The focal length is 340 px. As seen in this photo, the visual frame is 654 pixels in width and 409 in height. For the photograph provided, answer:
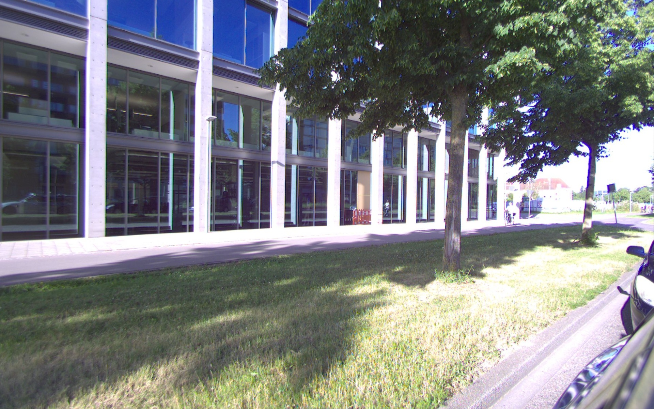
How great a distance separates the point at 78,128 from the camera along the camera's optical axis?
1287cm

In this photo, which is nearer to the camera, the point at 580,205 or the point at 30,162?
the point at 30,162

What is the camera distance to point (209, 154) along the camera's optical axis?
53.1 feet

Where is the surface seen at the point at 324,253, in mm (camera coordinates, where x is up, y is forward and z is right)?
(-1479, 9822, 66)

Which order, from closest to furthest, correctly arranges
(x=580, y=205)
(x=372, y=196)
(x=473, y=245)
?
1. (x=473, y=245)
2. (x=372, y=196)
3. (x=580, y=205)

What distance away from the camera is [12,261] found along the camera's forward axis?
760 centimetres

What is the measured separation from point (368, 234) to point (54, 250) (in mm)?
10800

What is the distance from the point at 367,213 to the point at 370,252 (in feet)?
43.7

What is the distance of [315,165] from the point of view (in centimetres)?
2042

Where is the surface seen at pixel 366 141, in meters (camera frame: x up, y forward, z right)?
(4.34, 25.65, 3.34)

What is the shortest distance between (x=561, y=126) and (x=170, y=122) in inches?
659

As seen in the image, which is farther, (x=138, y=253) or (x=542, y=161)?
(x=542, y=161)

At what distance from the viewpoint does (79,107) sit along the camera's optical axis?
14162mm

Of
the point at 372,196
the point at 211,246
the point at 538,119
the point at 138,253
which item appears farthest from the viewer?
the point at 372,196

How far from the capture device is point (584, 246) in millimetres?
11803

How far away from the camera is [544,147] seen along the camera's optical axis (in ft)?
43.7

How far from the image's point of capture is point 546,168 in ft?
45.4

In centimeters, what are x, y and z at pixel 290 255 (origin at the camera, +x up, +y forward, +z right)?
(-143, 908, -86)

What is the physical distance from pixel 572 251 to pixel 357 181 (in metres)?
13.9

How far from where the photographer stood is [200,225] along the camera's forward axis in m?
13.9

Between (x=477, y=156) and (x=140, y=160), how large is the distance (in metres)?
30.2

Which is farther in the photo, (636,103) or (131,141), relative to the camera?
(131,141)

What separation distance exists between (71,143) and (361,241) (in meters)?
11.4
